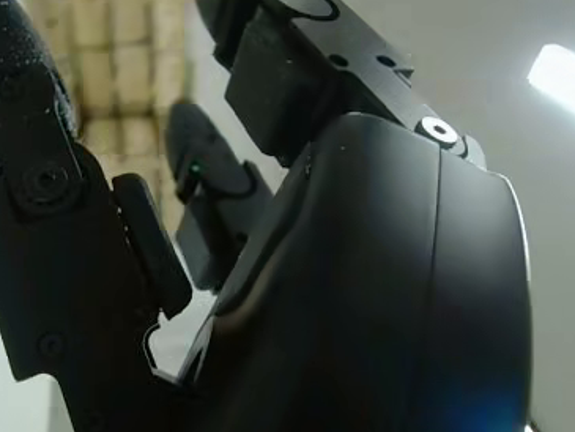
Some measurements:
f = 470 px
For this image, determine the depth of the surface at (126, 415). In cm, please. 6.5
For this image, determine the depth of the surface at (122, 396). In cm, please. 6.6
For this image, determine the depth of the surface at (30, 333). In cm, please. 6.5
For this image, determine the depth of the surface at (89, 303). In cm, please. 6.8
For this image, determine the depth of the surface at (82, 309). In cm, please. 6.7
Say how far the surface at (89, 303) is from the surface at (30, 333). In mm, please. 10
